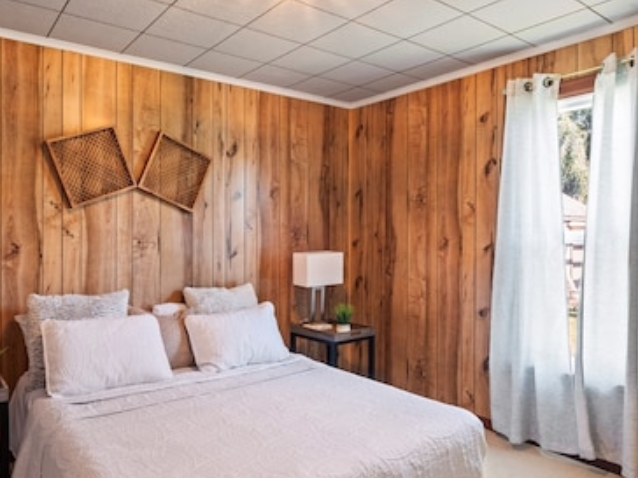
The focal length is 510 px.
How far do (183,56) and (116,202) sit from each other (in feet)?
3.42

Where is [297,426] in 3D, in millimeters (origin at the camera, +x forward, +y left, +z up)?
(2091, 92, -779)

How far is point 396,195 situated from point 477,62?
45.1 inches

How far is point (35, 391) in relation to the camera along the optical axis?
2.50m

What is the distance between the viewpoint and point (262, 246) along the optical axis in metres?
3.96

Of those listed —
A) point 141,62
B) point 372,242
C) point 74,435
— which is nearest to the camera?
point 74,435

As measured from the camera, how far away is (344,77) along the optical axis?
12.4ft

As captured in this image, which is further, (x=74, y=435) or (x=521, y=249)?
(x=521, y=249)

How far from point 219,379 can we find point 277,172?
185cm

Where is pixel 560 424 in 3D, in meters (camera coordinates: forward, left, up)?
(3.06, -1.45, -1.12)

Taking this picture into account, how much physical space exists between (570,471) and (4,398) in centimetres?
301

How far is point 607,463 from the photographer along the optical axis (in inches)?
114

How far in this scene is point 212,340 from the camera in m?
2.95

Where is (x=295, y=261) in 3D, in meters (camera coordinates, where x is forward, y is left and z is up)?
(3.92, 0.19, -0.18)

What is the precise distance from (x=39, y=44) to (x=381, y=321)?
10.2 ft

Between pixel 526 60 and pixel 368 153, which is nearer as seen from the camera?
pixel 526 60

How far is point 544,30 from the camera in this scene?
2938 millimetres

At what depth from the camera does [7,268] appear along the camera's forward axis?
9.39ft

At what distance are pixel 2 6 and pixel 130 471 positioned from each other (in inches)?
92.5

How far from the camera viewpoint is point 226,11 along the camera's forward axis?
2.64 metres

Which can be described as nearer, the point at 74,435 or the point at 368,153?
the point at 74,435

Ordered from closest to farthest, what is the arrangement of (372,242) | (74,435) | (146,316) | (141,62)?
(74,435) < (146,316) < (141,62) < (372,242)

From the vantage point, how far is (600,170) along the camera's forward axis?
285cm
